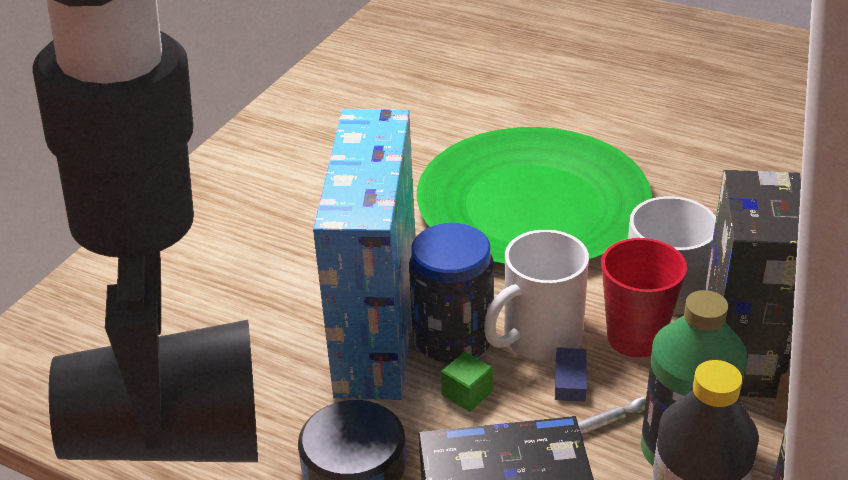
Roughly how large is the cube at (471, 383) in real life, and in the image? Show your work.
Physical span ≈ 4.5 cm
Endpoints: (445, 368), (489, 394)
Span in the image = sqrt((489 - 445)^2 + (394 - 368)^2) = 51 px
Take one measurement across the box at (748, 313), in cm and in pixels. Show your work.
Physical span ≈ 19.0 cm
Endpoints: (743, 395), (757, 171)
Span in the image = sqrt((757 - 743)^2 + (395 - 171)^2) = 224 px
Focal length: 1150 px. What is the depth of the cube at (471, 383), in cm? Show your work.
Distance from the camera = focal length * physical span / span in the image = 1150 * 4.5 / 51 = 101.5 cm
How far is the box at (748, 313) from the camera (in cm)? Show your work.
Distance from the camera = focal length * physical span / span in the image = 1150 * 19.0 / 224 = 97.5 cm
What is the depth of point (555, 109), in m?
1.337
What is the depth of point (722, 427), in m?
0.756
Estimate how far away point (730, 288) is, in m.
0.903
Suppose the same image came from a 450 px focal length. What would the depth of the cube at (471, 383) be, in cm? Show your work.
Distance from the camera = focal length * physical span / span in the image = 450 * 4.5 / 51 = 39.7 cm
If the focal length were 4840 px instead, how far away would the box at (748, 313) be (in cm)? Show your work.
Distance from the camera = focal length * physical span / span in the image = 4840 * 19.0 / 224 = 410.5 cm
